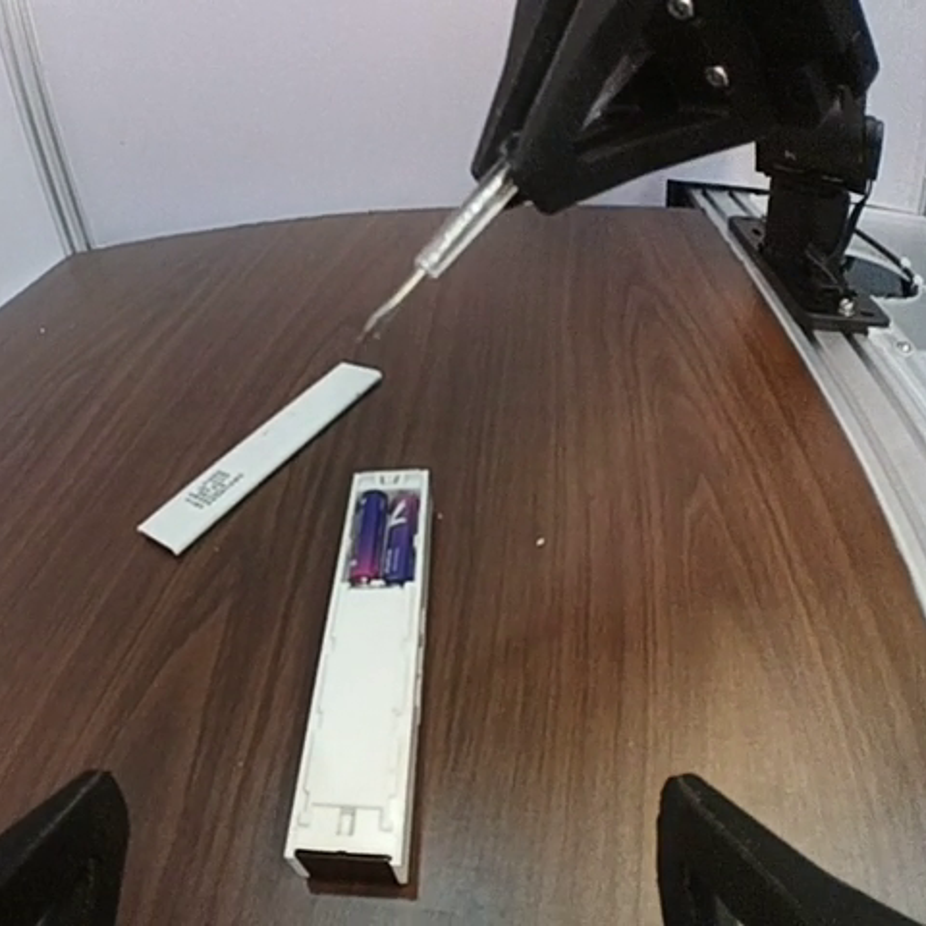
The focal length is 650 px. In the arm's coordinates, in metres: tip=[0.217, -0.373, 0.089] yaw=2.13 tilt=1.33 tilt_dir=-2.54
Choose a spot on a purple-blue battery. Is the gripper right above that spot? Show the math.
Purple-blue battery: pixel (402, 512)
Where the gripper would land: (438, 924)
Error right in the picture: about -0.005 m
Error up in the picture: about 0.137 m
Picture right, in the arm's axes = (cos(yaw), sin(yaw)) = (cos(2.13), sin(2.13)) = (-0.531, 0.848)
Picture up, in the arm's axes = (-sin(yaw), cos(yaw)) = (-0.848, -0.531)
Move = error right * picture right + error up * picture up = -0.005 * (-0.531, 0.848) + 0.137 * (-0.848, -0.531) = (-0.114, -0.077) m
New position = tip + move = (0.217, -0.373) + (-0.114, -0.077) = (0.103, -0.450) m
Length of the move = sqrt((-0.114)^2 + (-0.077)^2) = 0.138 m
Lined up (within 0.02 m)? 0.138 >= 0.02, so no
